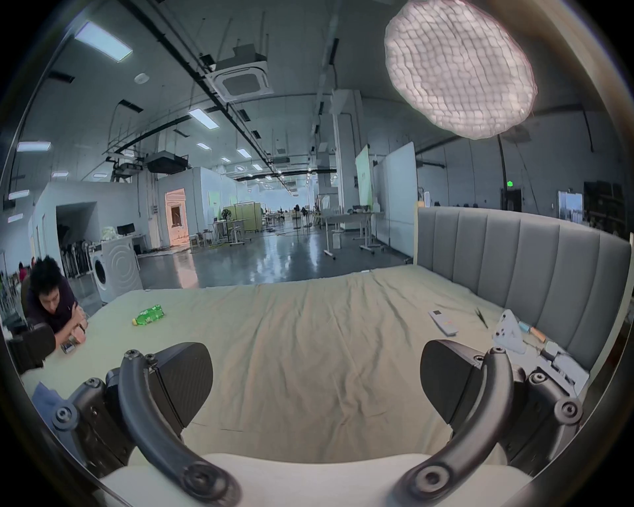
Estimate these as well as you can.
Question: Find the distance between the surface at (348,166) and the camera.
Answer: 18.2 ft

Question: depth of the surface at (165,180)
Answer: 17.9 ft

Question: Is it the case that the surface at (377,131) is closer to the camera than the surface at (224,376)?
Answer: No

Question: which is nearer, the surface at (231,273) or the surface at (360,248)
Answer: The surface at (231,273)

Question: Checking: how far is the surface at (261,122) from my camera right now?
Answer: 19.6 ft

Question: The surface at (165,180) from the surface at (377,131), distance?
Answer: 28.2 ft

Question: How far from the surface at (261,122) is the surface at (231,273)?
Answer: 20.8 ft

